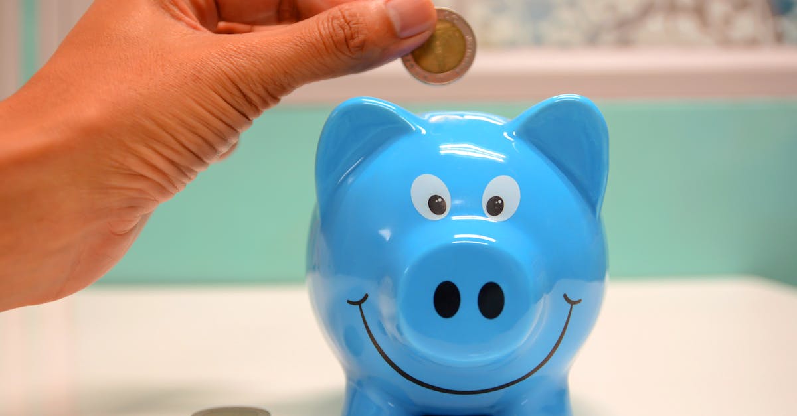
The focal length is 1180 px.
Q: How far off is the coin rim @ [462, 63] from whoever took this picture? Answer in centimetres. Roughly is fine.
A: 40 cm
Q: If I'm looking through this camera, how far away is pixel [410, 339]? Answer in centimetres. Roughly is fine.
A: 34 cm
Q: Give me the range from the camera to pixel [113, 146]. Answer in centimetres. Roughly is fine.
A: 38 cm
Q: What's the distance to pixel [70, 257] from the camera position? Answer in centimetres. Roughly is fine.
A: 40 cm
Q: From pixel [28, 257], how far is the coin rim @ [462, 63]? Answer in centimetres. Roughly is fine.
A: 16 cm
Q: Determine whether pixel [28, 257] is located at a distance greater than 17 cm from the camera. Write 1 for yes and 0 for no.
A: 1
